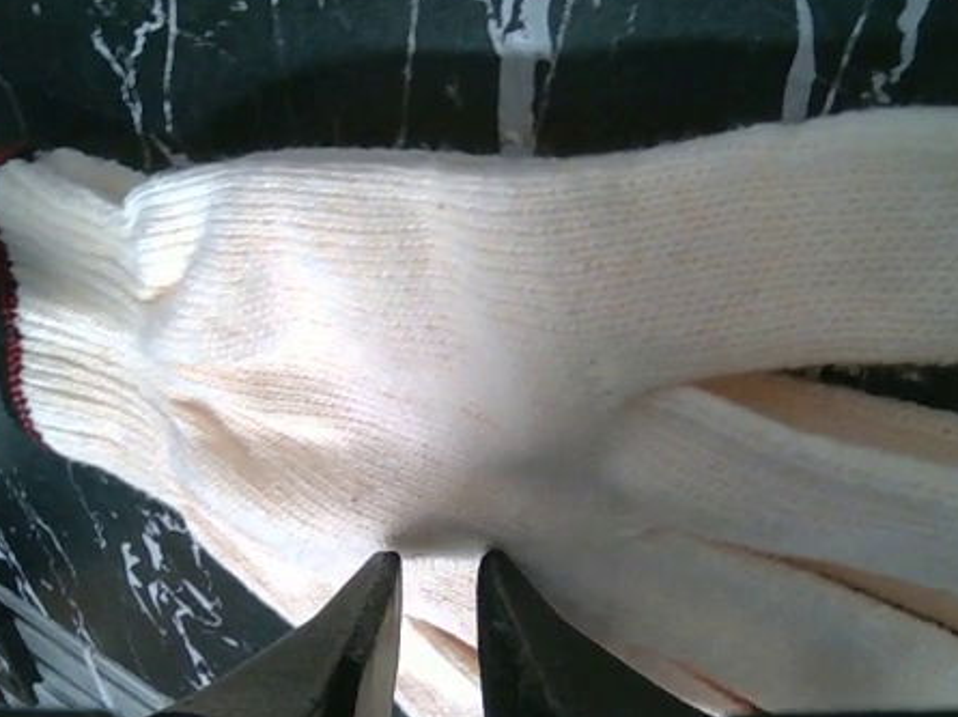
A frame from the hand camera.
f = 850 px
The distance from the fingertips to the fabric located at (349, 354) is 4.2 cm.
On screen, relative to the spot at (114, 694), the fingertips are higher.
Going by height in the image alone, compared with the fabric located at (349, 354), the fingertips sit lower.
